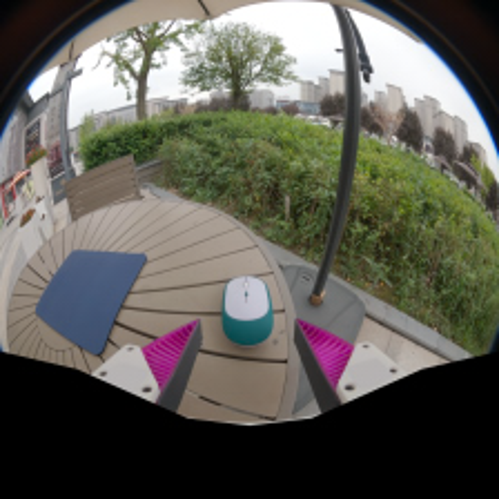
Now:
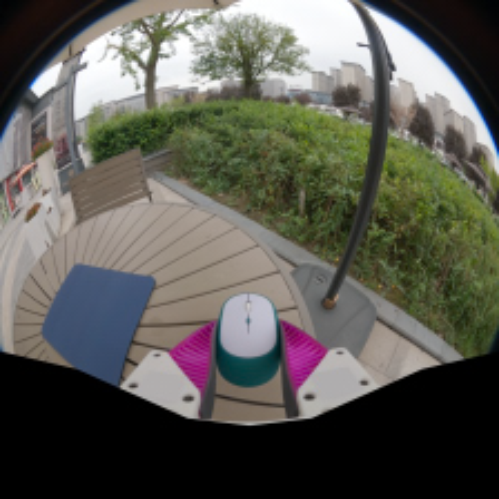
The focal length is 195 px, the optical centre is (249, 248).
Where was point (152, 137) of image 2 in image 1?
[143, 147]
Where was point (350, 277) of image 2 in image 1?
[337, 277]
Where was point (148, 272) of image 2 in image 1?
[141, 251]
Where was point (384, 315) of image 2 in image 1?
[373, 311]
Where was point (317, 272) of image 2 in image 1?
[303, 272]
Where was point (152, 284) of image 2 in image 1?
[144, 260]
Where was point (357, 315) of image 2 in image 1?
[345, 311]
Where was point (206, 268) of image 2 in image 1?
[193, 246]
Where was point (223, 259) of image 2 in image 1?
[209, 238]
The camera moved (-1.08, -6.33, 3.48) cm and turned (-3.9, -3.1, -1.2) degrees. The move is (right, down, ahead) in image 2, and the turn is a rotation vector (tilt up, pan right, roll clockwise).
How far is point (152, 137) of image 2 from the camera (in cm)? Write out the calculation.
In image 1: (143, 147)
Lens distortion: too large to triangulate
Depth by eye: about 256.3 cm
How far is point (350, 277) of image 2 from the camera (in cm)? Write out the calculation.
In image 1: (337, 277)
Lens distortion: too large to triangulate
Depth by eye: about 118.5 cm
